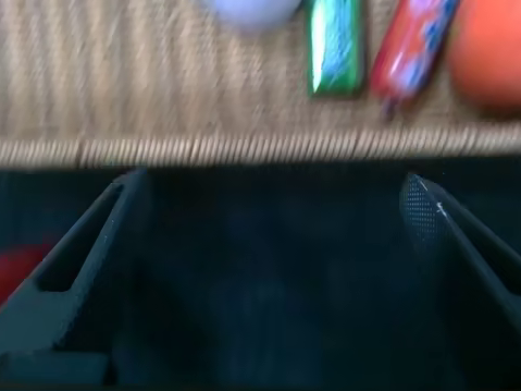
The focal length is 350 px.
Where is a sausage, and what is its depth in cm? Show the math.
Location: (411, 43)
Opposite edges: (383, 40), (432, 61)
Size in pixels = sqrt((432 - 383)^2 + (61 - 40)^2) = 53 px
True size: about 2.7 cm
Distance from the camera = focal length * true size / size in pixels = 350 * 2.7 / 53 = 17.8 cm
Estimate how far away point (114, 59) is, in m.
0.222
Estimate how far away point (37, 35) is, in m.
0.223
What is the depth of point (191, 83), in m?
0.220
